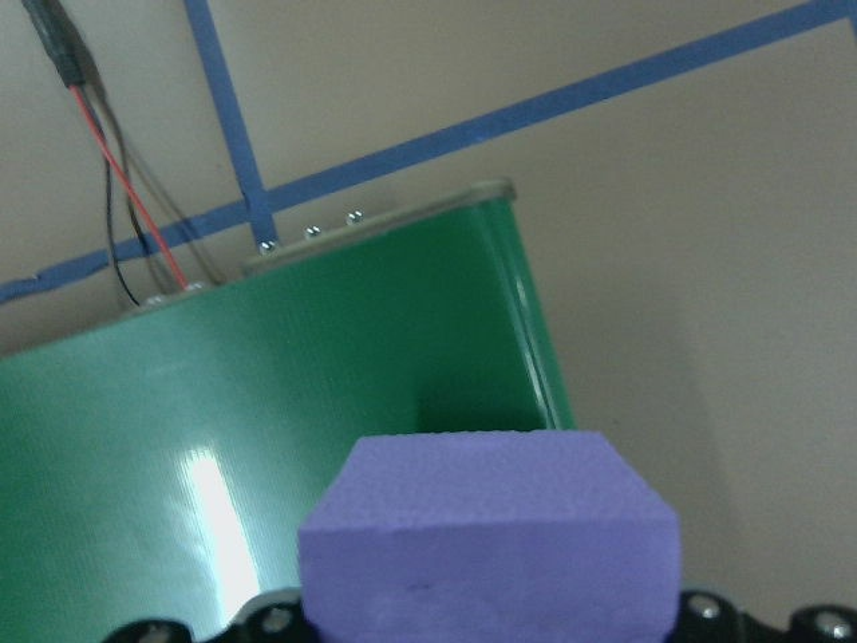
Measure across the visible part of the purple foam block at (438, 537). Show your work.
True span ≈ 6.8 cm
Edges: (299, 537), (678, 537)
Span in pixels = 678 − 299 = 379 px
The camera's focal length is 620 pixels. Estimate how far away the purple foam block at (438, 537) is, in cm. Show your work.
Depth = focal length × true span ÷ span in pixels = 620 × 6.8 ÷ 379 = 11.1 cm
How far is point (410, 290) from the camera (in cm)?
17.8
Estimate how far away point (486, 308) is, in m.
0.175
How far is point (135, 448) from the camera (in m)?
0.193
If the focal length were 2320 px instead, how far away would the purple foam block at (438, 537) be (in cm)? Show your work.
Depth = focal length × true span ÷ span in pixels = 2320 × 6.8 ÷ 379 = 41.6 cm
